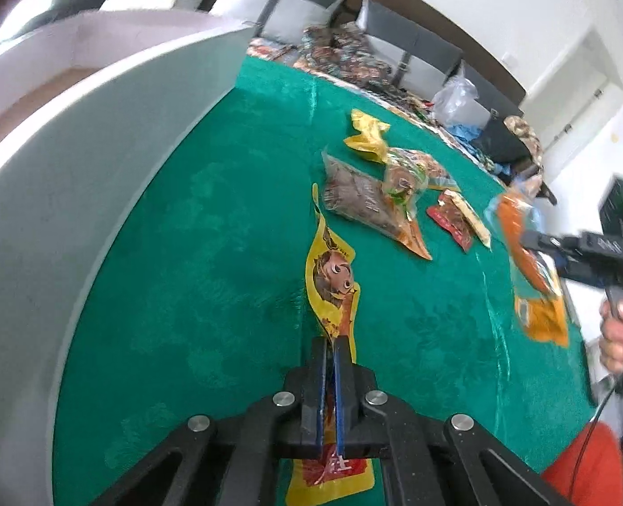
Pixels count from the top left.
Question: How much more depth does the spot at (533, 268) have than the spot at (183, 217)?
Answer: About 1.1 inches further away.

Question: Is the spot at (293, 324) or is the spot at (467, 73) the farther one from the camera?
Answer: The spot at (467, 73), I'd say.

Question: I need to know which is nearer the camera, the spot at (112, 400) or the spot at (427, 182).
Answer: The closer one is the spot at (112, 400).

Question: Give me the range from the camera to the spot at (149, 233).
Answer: About 6.0 inches.

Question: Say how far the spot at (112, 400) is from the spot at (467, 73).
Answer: Looks like 66.6 inches.

